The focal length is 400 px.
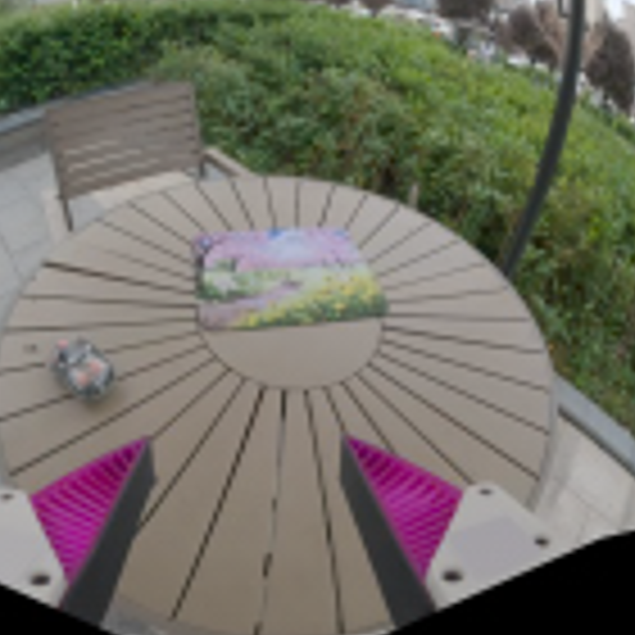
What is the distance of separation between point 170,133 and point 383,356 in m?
1.023

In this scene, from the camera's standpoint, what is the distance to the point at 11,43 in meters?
1.786

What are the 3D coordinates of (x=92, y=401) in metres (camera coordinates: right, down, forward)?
(-0.250, 0.100, 0.392)

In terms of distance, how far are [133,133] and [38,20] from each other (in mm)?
2586

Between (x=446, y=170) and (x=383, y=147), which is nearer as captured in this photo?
(x=446, y=170)

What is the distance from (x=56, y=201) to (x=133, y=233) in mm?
601

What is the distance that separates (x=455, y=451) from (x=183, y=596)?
32.9 centimetres

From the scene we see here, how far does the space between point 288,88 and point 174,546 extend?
2733 mm

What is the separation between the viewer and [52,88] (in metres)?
2.377

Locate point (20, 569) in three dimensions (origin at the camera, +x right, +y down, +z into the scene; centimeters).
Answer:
(-6.2, 5.9, 5.5)

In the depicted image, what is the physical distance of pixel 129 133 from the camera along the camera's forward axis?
3.361 ft

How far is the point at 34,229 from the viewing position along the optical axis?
5.888 feet

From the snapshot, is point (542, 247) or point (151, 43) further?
point (151, 43)

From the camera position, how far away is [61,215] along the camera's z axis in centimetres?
90.1

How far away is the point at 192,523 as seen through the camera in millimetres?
327

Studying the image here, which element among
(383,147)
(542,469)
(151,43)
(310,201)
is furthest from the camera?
(151,43)

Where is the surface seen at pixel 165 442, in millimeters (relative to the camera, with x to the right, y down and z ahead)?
(-155, 134, 382)

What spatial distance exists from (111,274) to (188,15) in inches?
148.53

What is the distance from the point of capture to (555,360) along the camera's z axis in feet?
5.464

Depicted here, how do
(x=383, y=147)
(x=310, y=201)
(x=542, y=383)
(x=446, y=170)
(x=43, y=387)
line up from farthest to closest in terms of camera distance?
(x=383, y=147), (x=446, y=170), (x=310, y=201), (x=542, y=383), (x=43, y=387)

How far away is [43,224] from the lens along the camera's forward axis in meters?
1.827

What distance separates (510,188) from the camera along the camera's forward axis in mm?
1567

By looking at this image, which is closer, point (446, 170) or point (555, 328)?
point (555, 328)
